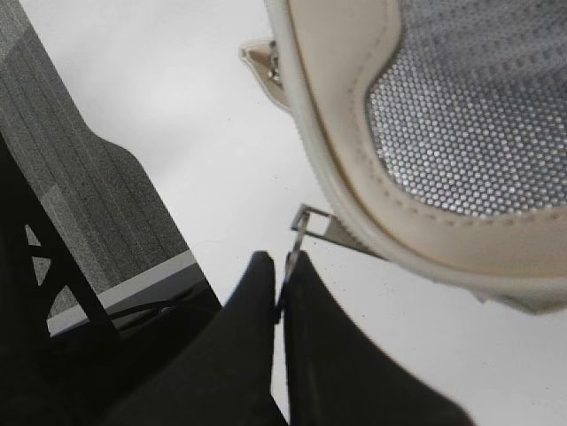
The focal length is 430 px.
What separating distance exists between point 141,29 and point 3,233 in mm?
219

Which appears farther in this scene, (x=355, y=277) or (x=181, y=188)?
(x=181, y=188)

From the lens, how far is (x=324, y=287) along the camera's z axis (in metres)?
0.096

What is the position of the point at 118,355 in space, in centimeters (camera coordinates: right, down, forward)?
(-19.1, 18.1, 50.0)

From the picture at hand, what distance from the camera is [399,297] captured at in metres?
0.234

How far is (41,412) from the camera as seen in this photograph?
0.374 m

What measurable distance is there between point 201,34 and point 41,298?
301 millimetres

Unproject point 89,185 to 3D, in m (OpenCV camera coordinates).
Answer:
(-0.639, -0.038, 1.422)

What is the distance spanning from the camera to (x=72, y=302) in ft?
1.655

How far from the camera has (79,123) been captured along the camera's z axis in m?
1.455

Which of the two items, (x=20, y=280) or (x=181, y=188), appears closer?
(x=181, y=188)

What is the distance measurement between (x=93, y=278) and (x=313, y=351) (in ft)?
4.834

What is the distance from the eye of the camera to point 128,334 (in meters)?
0.522

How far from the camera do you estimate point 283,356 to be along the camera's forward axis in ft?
0.864

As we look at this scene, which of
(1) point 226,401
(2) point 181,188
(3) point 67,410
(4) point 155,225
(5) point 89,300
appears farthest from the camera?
(4) point 155,225

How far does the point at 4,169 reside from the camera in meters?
0.393

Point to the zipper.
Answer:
(306, 133)

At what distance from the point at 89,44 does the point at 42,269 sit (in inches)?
8.71
